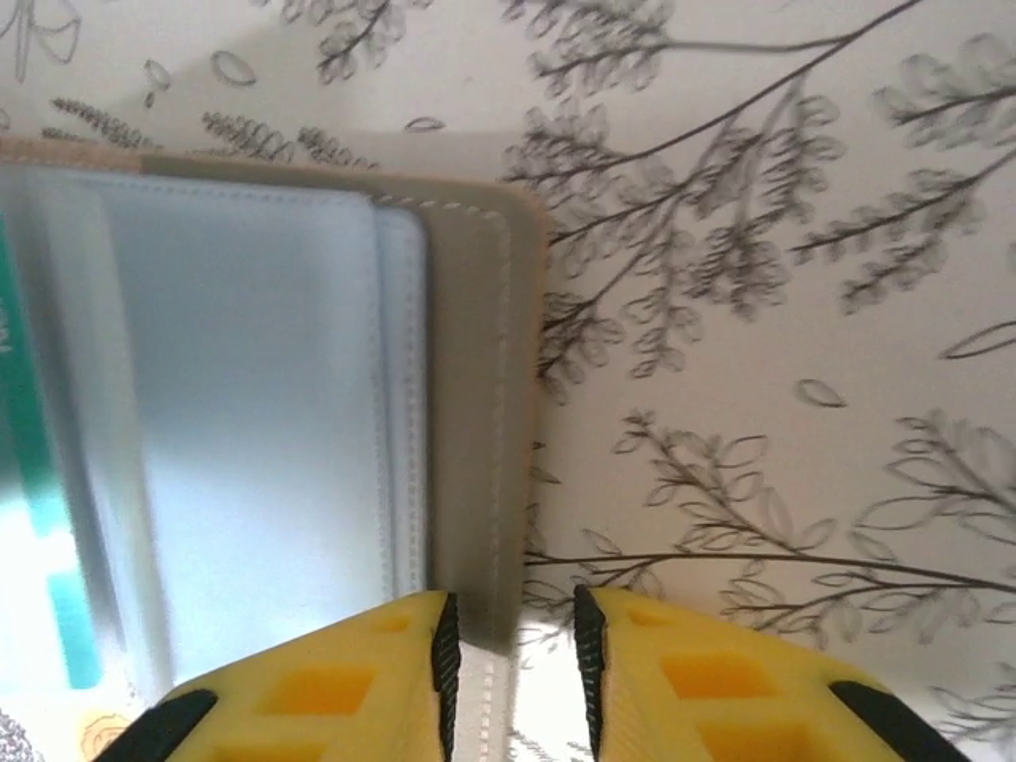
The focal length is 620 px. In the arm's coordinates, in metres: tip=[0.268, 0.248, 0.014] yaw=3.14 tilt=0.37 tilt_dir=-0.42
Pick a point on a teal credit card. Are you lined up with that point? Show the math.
Teal credit card: pixel (43, 610)
Spot straight below the gripper: (522, 613)
Gap right in the picture ≈ -0.093 m
Gap up in the picture ≈ -0.014 m
Picture right, in the arm's axes = (cos(yaw), sin(yaw)) = (cos(3.14), sin(3.14)) = (-1.000, 0.002)
Picture up, in the arm's axes = (-sin(yaw), cos(yaw)) = (-0.002, -1.000)
Move = gap right · picture right + gap up · picture up = -0.093 · (-1.000, 0.002) + (-0.014) · (-0.002, -1.000) = (0.093, 0.014) m
Target = tip + move = (0.268, 0.248) + (0.093, 0.014) = (0.361, 0.262) m
Length of the move = √(0.093² + 0.014²) = 0.094 m
Lined up (within 0.02 m)? 0.094 ≥ 0.02, so no
